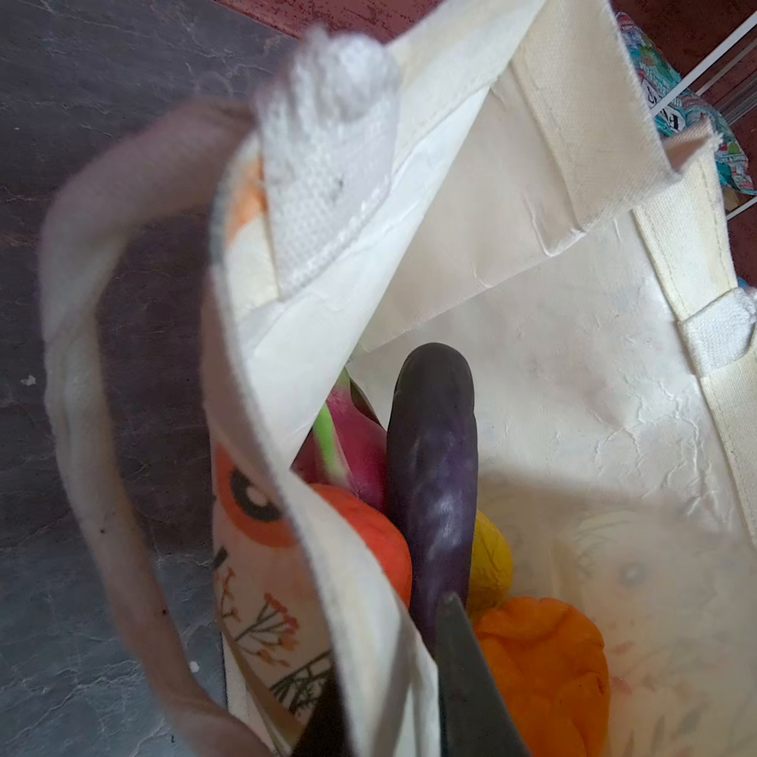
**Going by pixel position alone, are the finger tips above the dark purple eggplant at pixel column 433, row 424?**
no

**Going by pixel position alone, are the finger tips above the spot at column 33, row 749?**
yes

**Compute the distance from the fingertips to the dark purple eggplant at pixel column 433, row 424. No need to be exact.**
13cm

